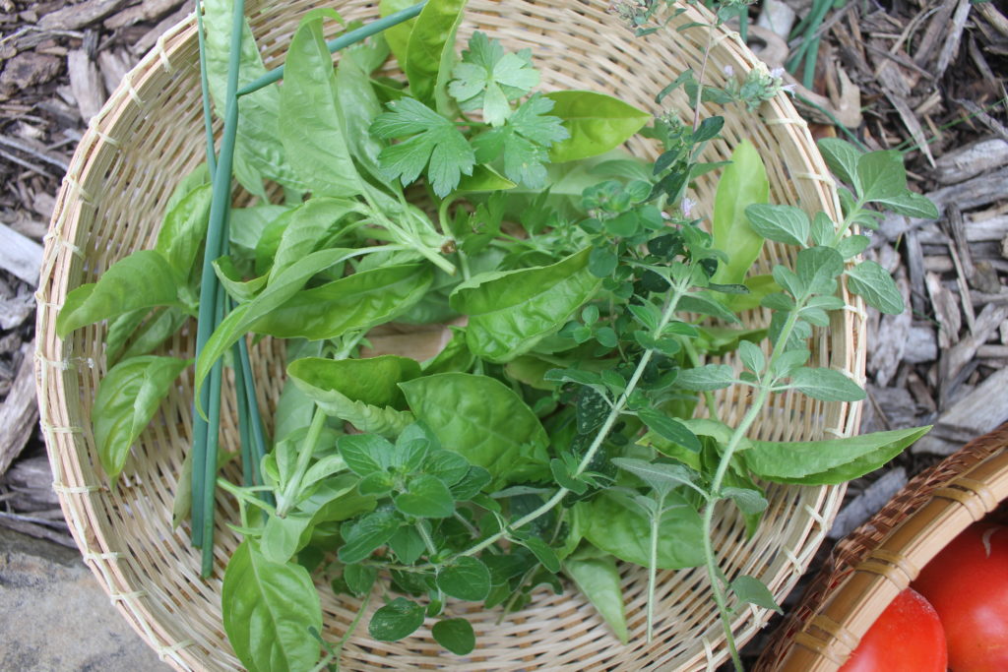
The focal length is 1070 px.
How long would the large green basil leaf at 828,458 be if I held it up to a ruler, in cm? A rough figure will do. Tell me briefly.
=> 7 centimeters or so.
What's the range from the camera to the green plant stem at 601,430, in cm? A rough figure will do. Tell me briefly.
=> The green plant stem at 601,430 sits about 36 centimeters away.
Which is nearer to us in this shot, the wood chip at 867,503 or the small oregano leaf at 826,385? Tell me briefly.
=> Closer: the small oregano leaf
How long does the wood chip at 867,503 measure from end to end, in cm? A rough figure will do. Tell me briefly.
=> It comes to about 5 centimeters.
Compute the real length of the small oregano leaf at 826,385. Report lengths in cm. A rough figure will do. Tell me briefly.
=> I make the small oregano leaf at 826,385 about 3 centimeters.
